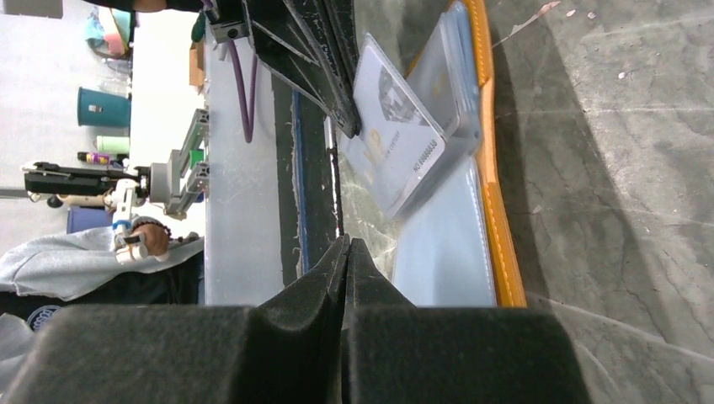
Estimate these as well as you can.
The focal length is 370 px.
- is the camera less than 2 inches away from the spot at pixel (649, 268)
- no
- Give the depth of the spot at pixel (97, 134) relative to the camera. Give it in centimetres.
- 234.6 centimetres
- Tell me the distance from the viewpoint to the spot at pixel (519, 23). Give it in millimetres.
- 168 millimetres
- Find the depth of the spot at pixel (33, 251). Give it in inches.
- 36.5 inches
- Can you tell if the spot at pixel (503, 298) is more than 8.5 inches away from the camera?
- no
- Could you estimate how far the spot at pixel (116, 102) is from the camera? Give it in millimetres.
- 2343 millimetres
